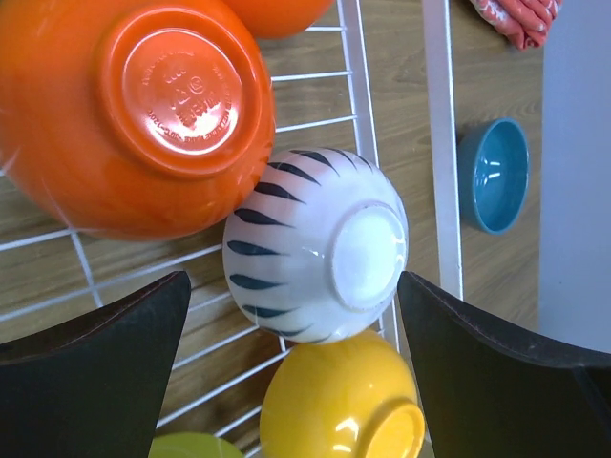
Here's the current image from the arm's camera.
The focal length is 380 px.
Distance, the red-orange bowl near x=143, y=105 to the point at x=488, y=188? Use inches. 15.4
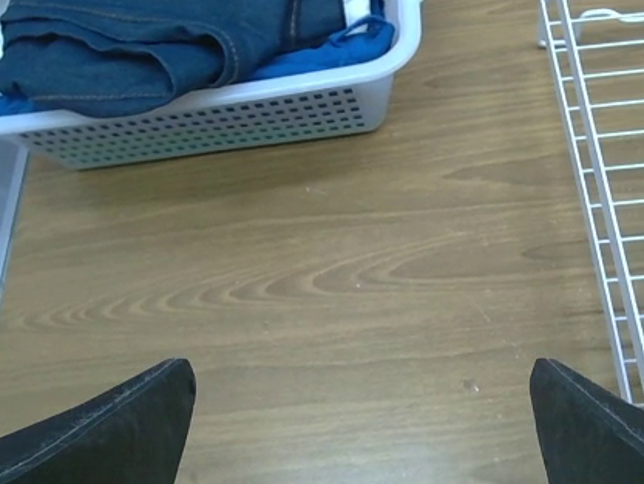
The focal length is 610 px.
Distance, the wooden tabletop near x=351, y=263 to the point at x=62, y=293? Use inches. 9.1
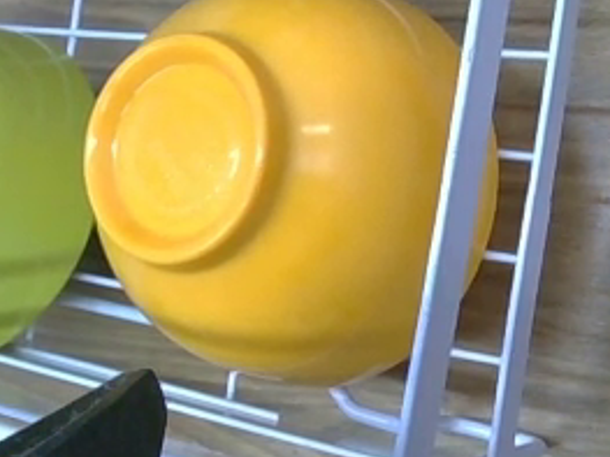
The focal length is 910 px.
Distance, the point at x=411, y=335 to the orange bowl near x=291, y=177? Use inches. 2.1
